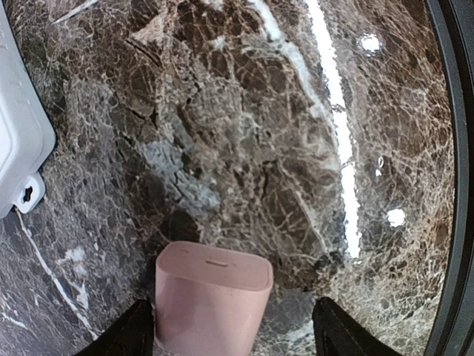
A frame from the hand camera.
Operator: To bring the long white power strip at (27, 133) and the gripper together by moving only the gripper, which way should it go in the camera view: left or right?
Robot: left
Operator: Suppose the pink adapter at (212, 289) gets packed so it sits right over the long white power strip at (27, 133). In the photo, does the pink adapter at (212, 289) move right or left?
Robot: left
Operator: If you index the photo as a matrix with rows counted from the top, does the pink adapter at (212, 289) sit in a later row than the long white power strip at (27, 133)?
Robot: yes
